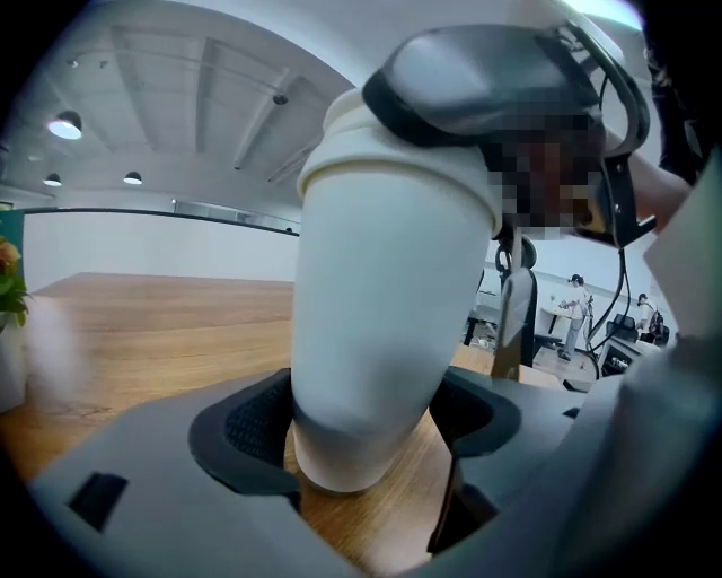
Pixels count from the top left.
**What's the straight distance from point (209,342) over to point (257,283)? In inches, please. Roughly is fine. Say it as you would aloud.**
nineteen inches

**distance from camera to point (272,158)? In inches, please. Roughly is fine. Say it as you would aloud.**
one hundred forty-seven inches

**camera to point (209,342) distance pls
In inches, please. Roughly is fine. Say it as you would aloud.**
eight inches

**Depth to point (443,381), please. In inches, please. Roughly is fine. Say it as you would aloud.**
three inches

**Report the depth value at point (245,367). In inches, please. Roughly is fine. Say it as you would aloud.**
seven inches

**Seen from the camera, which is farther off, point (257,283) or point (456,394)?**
point (257,283)

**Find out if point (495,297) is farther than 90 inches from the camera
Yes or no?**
yes

